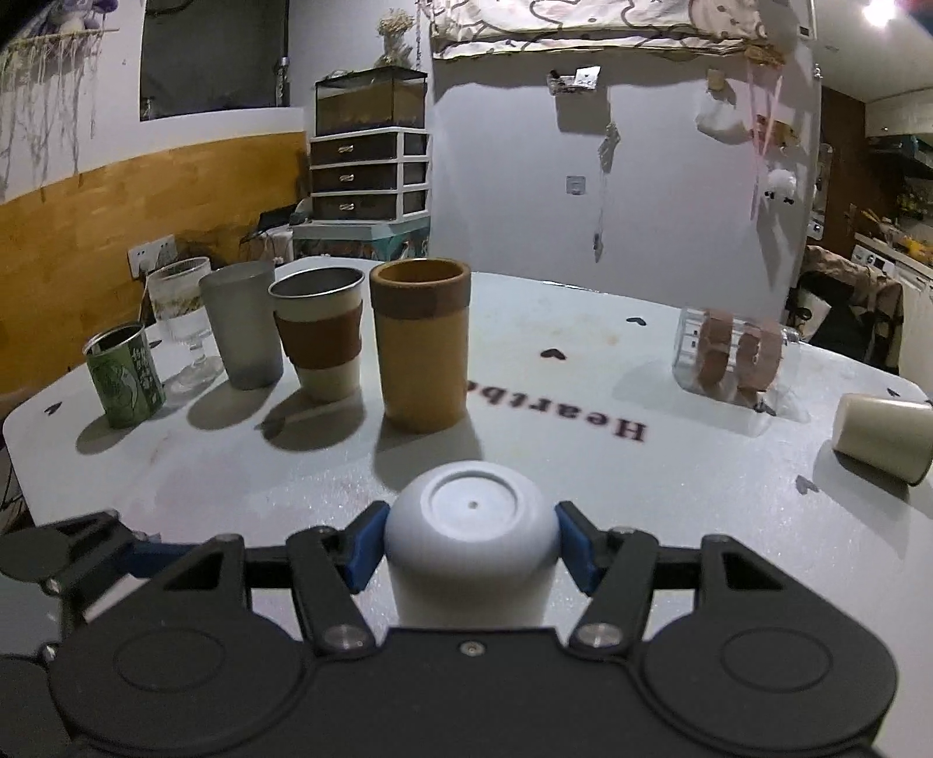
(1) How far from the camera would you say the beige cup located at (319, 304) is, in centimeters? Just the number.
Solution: 31.2
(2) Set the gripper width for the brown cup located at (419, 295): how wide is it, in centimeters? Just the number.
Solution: 6.6
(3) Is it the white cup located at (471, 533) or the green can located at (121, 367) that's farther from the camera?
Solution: green can
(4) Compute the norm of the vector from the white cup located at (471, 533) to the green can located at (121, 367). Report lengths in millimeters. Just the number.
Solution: 388
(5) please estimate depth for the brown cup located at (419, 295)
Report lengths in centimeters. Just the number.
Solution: 27.5
